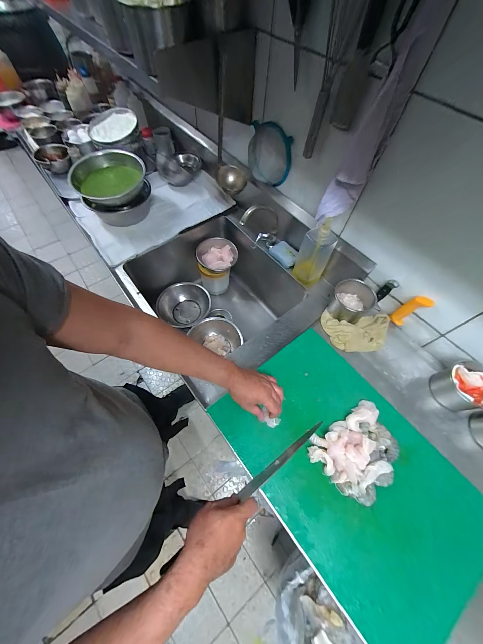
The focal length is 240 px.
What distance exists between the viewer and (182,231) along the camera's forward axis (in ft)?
3.343

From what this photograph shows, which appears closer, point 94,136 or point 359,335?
point 359,335

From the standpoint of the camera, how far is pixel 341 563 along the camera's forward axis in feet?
1.612

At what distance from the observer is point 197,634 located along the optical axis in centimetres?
113.1

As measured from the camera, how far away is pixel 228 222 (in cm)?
109.3

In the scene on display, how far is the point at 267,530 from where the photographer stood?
133.4 cm

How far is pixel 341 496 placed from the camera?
0.573m

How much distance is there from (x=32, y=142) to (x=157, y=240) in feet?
3.510

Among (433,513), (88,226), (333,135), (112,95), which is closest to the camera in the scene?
(433,513)

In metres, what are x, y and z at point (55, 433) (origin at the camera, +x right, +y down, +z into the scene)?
(-0.195, 0.117, 0.252)

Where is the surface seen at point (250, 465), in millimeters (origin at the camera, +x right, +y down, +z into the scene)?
(23, 345, 577)

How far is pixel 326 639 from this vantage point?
755 millimetres

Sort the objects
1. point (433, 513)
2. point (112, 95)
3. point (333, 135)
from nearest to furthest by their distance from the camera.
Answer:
point (433, 513), point (333, 135), point (112, 95)

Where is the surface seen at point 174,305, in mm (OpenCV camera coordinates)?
(-341, -84, 1221)

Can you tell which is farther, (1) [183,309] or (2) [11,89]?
(2) [11,89]

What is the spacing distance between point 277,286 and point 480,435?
2.801 ft

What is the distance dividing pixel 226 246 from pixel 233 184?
0.871 ft

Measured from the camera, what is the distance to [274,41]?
712 mm

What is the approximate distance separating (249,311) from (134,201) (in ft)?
2.300

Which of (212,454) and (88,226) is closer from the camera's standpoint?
(88,226)

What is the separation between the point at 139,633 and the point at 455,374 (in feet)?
2.800

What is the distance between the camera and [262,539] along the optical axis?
131.1cm

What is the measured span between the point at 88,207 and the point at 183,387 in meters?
1.143
